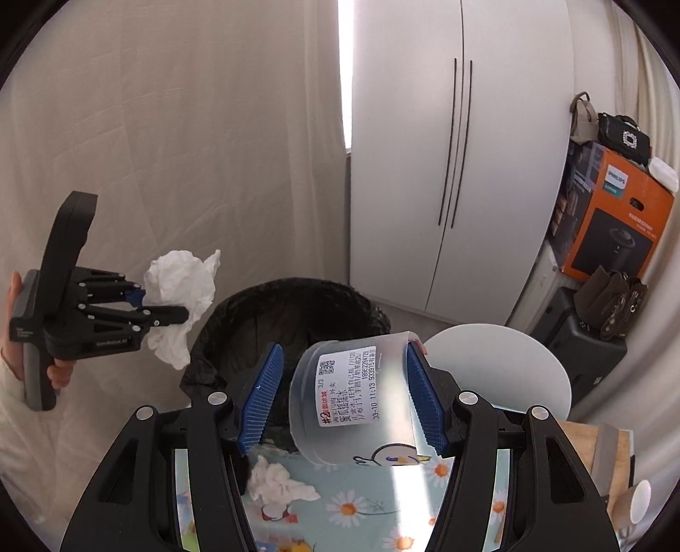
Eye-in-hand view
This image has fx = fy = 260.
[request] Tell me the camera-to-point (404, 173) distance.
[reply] ~43.4 inches
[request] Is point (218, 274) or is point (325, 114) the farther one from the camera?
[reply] point (325, 114)
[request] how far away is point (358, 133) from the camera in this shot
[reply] ~42.6 inches
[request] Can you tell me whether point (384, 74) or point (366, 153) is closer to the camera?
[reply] point (384, 74)
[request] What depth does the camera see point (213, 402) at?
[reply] ~2.9 inches
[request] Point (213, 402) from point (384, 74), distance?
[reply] ~48.6 inches
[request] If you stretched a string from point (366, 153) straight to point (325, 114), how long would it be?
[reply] ~12.2 inches
